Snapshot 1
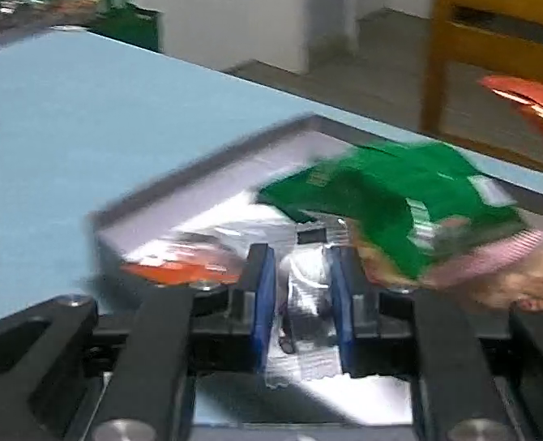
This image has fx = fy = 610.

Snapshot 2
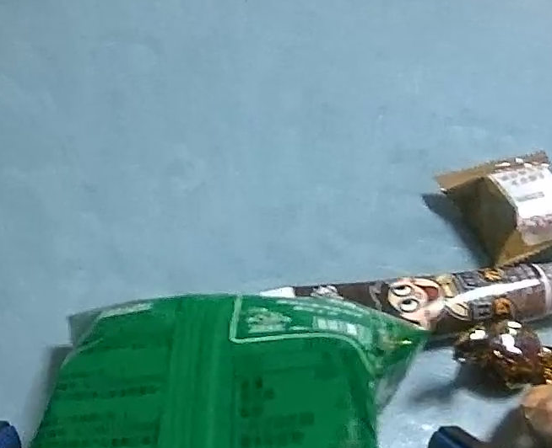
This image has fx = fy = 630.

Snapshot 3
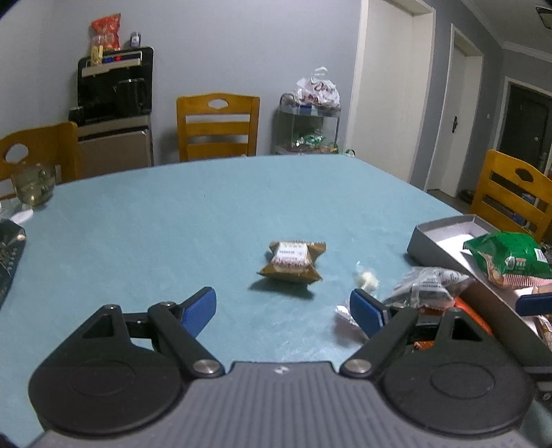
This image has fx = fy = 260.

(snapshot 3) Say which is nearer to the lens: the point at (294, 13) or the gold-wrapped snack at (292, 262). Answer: the gold-wrapped snack at (292, 262)
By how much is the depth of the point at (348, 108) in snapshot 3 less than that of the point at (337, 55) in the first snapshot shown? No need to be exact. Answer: 1.12 meters
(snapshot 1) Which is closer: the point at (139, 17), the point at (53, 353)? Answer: the point at (53, 353)
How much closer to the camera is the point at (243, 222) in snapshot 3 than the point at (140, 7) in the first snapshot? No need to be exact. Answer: 1.35 meters
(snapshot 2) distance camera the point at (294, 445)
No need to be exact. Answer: 0.11 meters
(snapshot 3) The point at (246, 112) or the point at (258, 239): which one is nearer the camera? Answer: the point at (258, 239)
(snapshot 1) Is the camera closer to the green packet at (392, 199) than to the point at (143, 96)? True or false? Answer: true
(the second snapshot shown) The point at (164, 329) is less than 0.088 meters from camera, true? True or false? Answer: false
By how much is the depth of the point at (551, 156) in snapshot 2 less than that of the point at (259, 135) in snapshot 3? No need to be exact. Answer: 1.14 meters
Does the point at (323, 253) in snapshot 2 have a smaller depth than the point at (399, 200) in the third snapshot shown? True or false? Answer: true
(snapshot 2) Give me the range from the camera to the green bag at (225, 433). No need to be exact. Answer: 0.12 meters
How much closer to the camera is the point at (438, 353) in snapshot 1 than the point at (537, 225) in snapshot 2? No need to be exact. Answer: 0.18 meters
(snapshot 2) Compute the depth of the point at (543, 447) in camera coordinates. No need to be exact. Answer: 0.21 meters
